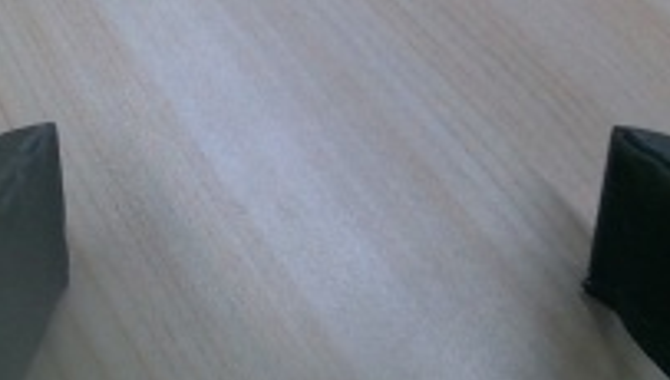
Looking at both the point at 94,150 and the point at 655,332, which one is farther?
the point at 94,150

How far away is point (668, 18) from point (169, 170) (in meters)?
0.092

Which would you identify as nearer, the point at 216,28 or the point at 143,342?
the point at 143,342

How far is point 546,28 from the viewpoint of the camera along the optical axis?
128 millimetres

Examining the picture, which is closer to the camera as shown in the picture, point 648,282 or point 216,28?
point 648,282

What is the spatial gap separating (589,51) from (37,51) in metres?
0.095

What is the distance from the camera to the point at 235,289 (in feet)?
0.342

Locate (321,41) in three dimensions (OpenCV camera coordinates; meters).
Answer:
(-0.002, -0.026, 0.123)

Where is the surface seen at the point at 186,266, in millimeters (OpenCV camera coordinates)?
(-22, 11, 105)

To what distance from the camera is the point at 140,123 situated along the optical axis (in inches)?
4.47

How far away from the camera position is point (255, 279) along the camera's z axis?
0.345 feet

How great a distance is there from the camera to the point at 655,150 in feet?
0.275

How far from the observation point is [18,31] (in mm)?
119

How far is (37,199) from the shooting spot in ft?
0.254

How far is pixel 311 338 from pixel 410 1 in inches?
2.46

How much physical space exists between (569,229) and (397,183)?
26mm

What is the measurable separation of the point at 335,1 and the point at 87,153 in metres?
0.051

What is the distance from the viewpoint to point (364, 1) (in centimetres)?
12.7

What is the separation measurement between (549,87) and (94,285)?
0.262 feet

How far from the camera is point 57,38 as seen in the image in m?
0.119

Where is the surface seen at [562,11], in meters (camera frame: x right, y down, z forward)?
(0.040, -0.032, 0.130)
